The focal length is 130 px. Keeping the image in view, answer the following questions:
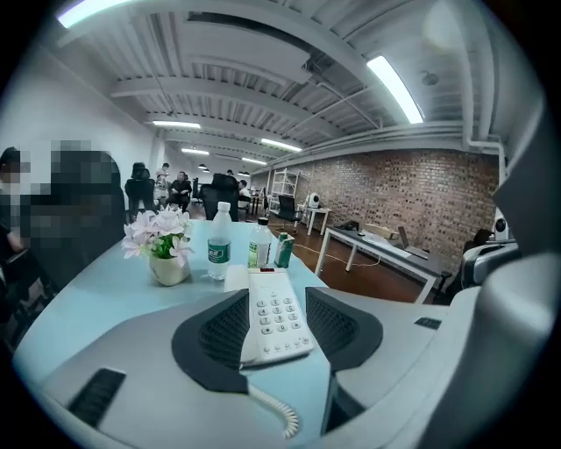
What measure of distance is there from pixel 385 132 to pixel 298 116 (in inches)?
73.36

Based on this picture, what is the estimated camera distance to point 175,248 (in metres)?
0.25

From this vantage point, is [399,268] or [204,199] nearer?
[204,199]

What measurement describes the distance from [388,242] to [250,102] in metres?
3.19

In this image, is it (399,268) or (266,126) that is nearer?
(399,268)

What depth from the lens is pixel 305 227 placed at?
4.40 metres

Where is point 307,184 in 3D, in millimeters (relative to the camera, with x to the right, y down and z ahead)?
(1022, -1472, 4802)

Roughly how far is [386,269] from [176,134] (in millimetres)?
7173

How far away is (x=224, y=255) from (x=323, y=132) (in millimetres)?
3725

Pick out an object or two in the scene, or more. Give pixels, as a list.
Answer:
- coiled cord (280,405)

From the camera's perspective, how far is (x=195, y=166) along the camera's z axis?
4.64 meters

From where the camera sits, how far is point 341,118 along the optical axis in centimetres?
248.8

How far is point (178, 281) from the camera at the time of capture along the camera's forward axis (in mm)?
290

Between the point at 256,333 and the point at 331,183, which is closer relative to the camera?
the point at 256,333

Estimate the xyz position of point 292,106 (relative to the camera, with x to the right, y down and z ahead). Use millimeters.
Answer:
(269, -2566, 2330)

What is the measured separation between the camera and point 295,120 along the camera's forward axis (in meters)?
2.54

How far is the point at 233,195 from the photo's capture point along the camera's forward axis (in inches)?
57.56

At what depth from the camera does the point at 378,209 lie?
8.395ft
